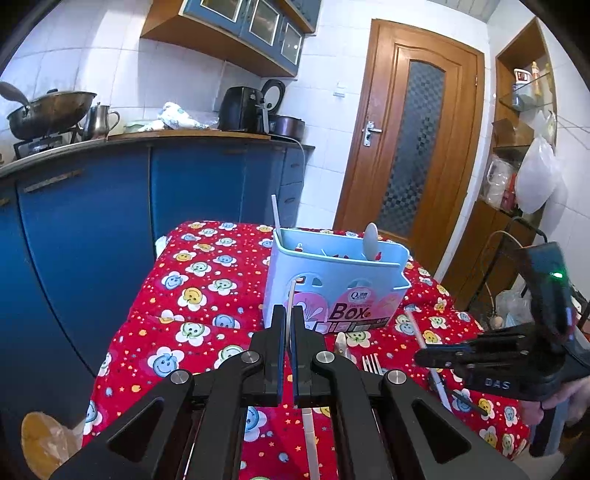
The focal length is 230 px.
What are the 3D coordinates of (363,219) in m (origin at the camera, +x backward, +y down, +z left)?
(-1.540, -0.232, -0.519)

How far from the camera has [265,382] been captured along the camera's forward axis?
71 millimetres

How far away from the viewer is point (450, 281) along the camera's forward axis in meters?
1.26

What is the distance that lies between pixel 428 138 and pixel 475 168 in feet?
1.29

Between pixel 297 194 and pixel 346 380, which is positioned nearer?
pixel 346 380

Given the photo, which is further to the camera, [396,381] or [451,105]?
[451,105]

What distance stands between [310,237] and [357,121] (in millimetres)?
1396

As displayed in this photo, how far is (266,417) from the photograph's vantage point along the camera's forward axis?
16.7 centimetres

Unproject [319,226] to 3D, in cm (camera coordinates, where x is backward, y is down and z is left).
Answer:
(-171.9, -20.3, -22.0)

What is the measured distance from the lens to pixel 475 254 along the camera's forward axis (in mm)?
1022

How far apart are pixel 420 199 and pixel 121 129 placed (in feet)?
5.80

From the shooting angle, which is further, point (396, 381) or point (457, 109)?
point (457, 109)

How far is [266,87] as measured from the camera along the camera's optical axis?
1.21 metres

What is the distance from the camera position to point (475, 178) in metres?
1.10

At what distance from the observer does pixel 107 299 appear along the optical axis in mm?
482

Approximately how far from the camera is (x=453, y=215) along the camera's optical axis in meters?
1.27

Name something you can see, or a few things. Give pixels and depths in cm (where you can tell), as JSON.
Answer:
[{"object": "wok", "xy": [48, 111]}, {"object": "wooden door", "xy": [413, 148], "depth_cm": 122.6}, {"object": "light blue utensil box", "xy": [334, 283], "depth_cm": 24.0}]

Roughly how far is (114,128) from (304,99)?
49.81 inches
